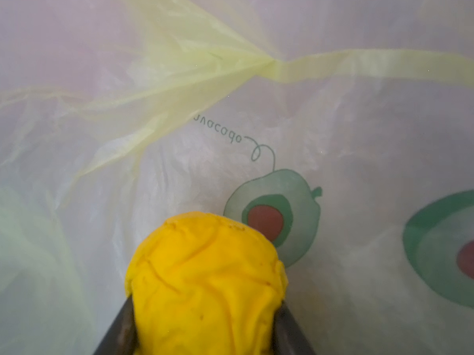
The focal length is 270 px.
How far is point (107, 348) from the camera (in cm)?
6.9
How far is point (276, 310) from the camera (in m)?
0.081
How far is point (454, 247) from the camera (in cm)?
10.6
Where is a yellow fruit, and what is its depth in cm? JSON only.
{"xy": [204, 281], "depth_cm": 7.9}
